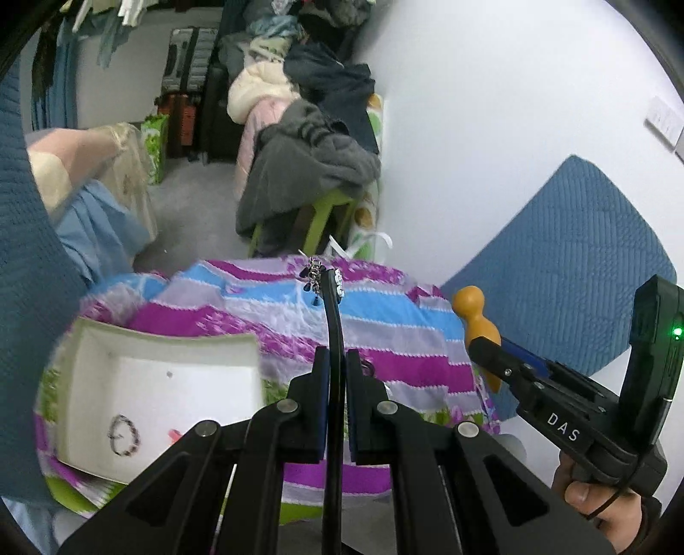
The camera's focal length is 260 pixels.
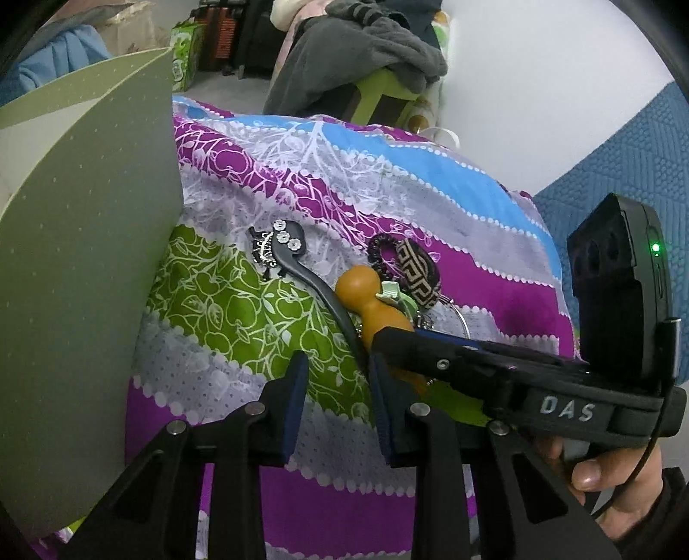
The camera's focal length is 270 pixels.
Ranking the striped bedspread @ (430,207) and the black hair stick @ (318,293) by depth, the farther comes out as the striped bedspread.
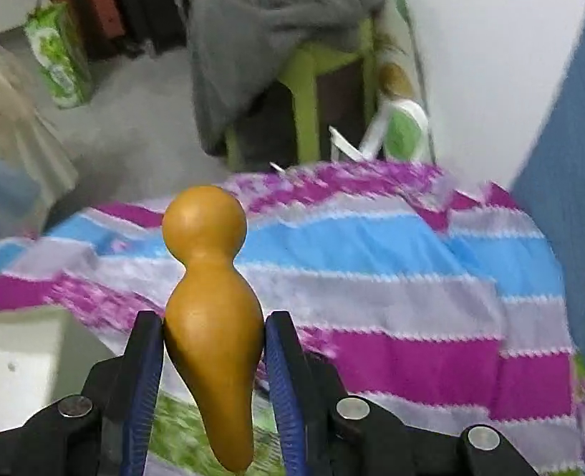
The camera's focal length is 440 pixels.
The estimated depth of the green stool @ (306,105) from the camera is 752 millimeters.
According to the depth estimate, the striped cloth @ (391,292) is 415 millimeters from the camera.
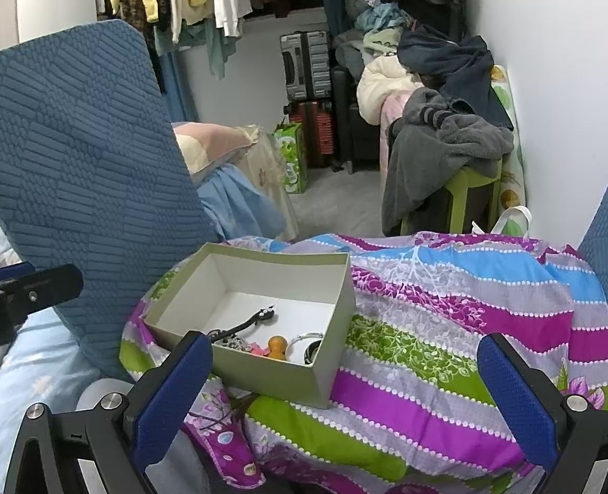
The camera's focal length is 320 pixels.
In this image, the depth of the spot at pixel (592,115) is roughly 408 millimeters.
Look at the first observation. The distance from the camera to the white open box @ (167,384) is 298 millimeters.
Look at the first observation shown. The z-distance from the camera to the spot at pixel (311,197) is 706 millimeters.
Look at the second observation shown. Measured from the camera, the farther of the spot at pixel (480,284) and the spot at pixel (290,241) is the spot at pixel (480,284).
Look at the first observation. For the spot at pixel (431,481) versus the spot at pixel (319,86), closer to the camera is the spot at pixel (431,481).
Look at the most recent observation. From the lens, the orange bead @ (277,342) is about 434 millimeters away.
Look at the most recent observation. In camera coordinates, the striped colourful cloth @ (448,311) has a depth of 448 millimeters.
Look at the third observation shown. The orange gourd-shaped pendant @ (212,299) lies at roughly 116 millimeters from the camera.
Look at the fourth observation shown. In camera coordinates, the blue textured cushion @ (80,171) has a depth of 341 millimeters.
